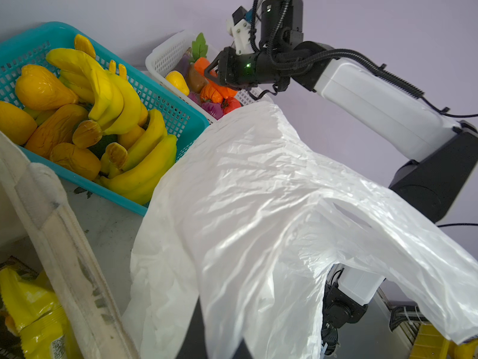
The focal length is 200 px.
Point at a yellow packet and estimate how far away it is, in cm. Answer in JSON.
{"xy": [29, 297], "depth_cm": 18.3}
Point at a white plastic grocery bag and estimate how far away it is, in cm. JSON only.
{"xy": [1, 199], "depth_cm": 19.8}
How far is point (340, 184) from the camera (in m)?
0.109
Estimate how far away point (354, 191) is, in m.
0.107
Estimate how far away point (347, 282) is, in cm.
38.1
